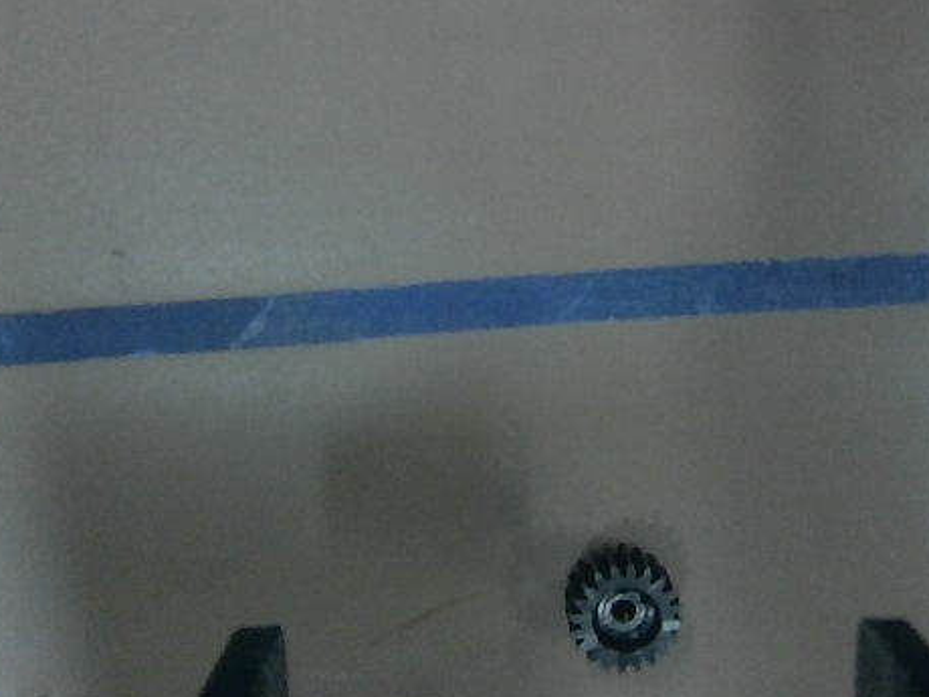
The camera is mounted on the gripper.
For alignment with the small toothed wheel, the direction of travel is right.
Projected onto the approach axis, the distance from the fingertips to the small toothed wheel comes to 0.02 metres.
